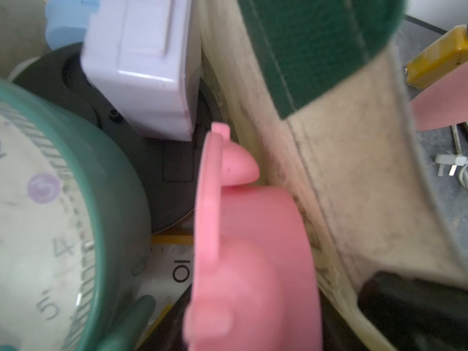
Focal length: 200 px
Which way, up or down in the image, would the yellow bottle have to slide to end up at the pink cup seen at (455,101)? down
hand left of the pink cup? (yes/no) yes
quick check: gripper to the left of the yellow bottle? (yes/no) yes
